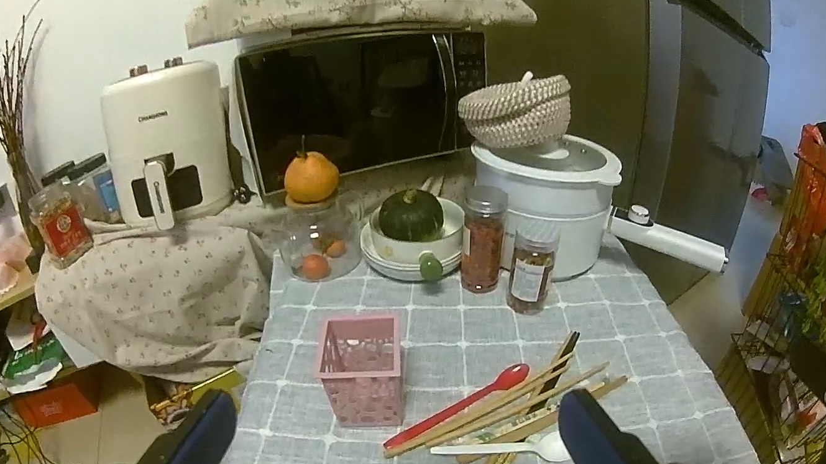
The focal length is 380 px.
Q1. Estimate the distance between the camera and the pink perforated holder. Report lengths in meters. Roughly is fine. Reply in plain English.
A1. 0.41 meters.

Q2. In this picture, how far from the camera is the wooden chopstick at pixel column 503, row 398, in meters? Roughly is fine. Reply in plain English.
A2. That's 0.39 meters.

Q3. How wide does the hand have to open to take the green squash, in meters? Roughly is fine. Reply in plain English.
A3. Around 0.10 meters across.

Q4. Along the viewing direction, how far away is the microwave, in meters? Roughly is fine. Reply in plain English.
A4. Close to 0.57 meters.

